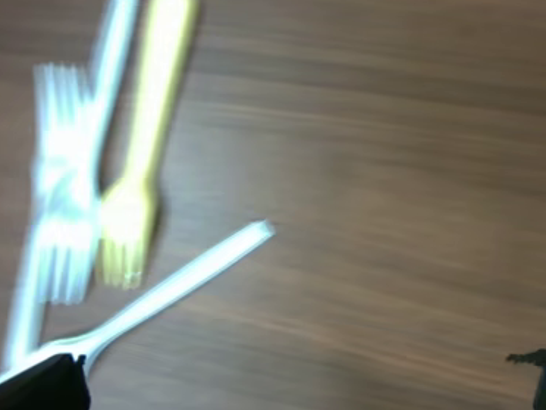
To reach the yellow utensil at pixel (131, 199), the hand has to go left.
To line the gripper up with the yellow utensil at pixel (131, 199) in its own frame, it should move 0.092 m left and 0.030 m down.
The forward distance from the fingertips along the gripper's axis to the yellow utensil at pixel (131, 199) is 0.148 m.
